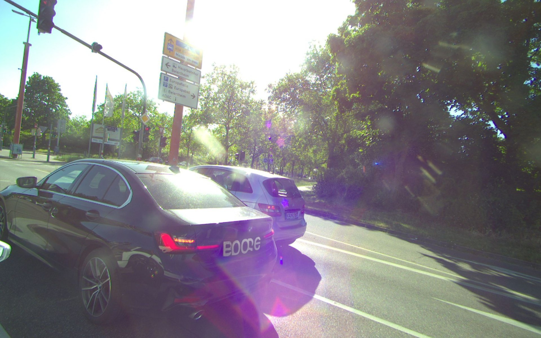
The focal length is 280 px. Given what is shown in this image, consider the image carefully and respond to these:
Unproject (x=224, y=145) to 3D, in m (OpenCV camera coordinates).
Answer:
(-5.94, -3.82, 35.35)

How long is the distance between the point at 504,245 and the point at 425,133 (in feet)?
15.1

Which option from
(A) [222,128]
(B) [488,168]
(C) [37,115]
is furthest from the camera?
(C) [37,115]

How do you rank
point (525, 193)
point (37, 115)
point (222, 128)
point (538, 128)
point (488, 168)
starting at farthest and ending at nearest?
point (37, 115), point (222, 128), point (488, 168), point (525, 193), point (538, 128)

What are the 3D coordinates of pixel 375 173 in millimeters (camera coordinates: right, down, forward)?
(6393, -168, 17179)

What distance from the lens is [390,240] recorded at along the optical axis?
29.8 feet

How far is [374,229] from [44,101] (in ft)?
212

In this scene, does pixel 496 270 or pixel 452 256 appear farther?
pixel 452 256

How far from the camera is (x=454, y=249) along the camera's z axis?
9006 millimetres

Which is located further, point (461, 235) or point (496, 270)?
point (461, 235)

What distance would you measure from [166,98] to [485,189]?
50.0ft

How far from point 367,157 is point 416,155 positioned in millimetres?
2721

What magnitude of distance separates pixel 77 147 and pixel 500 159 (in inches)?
2798

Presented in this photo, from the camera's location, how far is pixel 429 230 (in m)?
11.0

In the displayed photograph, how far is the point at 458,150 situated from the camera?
48.8 ft

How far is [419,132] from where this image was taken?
11513 millimetres

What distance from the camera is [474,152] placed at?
581 inches

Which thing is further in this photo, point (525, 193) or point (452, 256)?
point (525, 193)

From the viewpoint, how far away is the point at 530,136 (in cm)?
920

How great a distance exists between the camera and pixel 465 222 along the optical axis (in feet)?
36.7

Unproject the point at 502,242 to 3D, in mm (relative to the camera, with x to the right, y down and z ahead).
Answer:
(8240, 2254, 9937)

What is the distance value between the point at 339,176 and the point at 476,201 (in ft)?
26.5

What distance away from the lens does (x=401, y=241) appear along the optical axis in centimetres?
925
